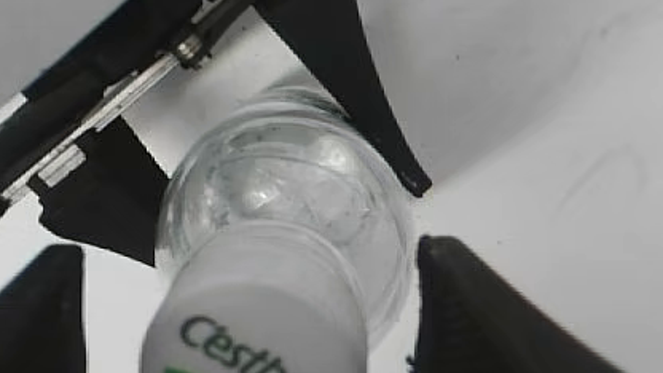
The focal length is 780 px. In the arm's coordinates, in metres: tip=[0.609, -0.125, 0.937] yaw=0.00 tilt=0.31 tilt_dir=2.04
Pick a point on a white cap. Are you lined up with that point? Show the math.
White cap: at (257, 343)
Going straight down, the gripper lands at: (251, 303)
Gap right in the image: about 0.003 m
Gap up in the image: about 0.000 m
Image right, in the arm's axes = (cos(yaw), sin(yaw)) = (cos(0.00), sin(0.00)) = (1.000, 0.000)
Image up, in the arm's axes = (-sin(yaw), cos(yaw)) = (0.000, 1.000)
Move = gap right * image right + gap up * image up = 0.003 * (1.000, 0.000) + 0.000 * (0.000, 1.000) = (0.003, 0.000) m
New position = tip + move = (0.609, -0.125) + (0.003, 0.000) = (0.612, -0.125) m
Distance to move = sqrt(0.003^2 + 0.000^2) = 0.003 m
Lined up (within 0.02 m)? 0.003 < 0.02, so yes
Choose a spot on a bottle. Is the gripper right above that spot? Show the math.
Bottle: at (284, 249)
Going straight down, the gripper lands at: (251, 303)
Gap right in the image: about 0.005 m
Gap up in the image: about 0.010 m
Image right, in the arm's axes = (cos(yaw), sin(yaw)) = (cos(0.00), sin(0.00)) = (1.000, 0.000)
Image up, in the arm's axes = (-sin(yaw), cos(yaw)) = (0.000, 1.000)
Move = gap right * image right + gap up * image up = 0.005 * (1.000, 0.000) + 0.010 * (0.000, 1.000) = (0.005, 0.010) m
New position = tip + move = (0.609, -0.125) + (0.005, 0.010) = (0.614, -0.115) m
Distance to move = sqrt(0.005^2 + 0.010^2) = 0.011 m
Lined up (within 0.02 m)? 0.011 < 0.02, so yes
